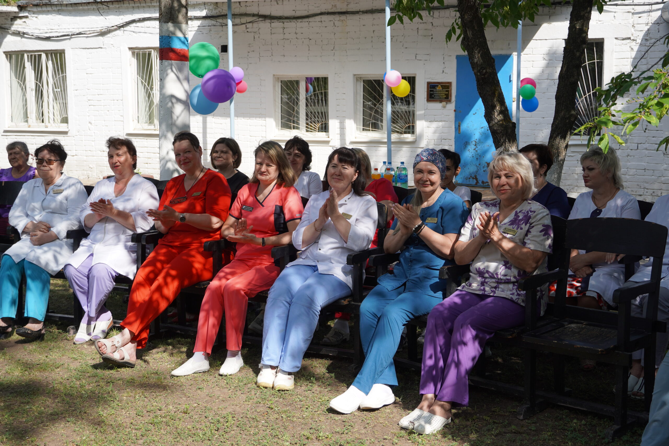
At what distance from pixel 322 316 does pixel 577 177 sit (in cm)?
764

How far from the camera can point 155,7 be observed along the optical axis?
42.7 feet

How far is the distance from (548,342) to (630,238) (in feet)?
2.60

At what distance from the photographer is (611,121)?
3.23 m

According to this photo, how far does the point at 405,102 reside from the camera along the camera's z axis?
11.9 metres

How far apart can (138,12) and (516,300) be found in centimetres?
1174

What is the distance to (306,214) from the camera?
182 inches

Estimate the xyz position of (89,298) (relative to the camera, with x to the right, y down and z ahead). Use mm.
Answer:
(-1906, 585, 4984)

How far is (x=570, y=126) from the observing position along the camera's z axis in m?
5.36

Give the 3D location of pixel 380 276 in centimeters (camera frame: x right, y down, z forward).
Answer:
(31, 36, 435)

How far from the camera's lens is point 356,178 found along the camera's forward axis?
452cm

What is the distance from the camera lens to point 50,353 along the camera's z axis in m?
4.73

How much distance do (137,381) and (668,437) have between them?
10.4ft

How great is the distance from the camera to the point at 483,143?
448 inches

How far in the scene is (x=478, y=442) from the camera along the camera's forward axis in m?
3.26

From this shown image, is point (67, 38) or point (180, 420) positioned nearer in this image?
point (180, 420)

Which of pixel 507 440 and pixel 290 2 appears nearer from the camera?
pixel 507 440

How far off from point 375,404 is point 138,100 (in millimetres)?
11377

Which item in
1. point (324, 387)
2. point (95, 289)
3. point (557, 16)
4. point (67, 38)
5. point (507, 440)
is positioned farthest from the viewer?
point (67, 38)

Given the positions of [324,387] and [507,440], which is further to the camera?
[324,387]

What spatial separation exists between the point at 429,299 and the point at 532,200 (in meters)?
1.33

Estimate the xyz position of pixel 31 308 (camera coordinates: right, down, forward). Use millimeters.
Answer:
(-2375, 667, 5023)

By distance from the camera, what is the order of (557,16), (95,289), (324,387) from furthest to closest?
(557,16)
(95,289)
(324,387)
